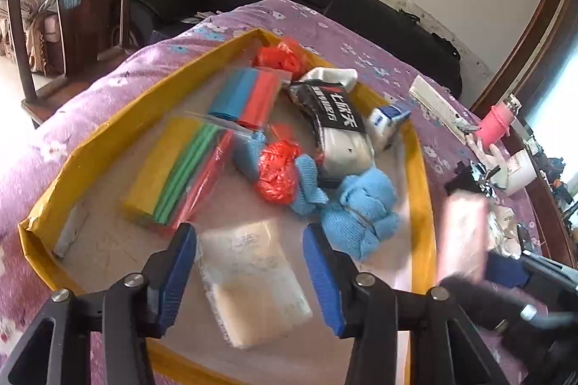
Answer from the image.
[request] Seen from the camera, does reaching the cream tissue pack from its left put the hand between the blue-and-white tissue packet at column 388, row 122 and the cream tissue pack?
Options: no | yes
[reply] no
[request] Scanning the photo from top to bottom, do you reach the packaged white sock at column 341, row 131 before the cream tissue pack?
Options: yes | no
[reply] yes
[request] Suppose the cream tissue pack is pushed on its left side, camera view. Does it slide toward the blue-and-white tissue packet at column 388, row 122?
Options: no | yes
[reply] yes
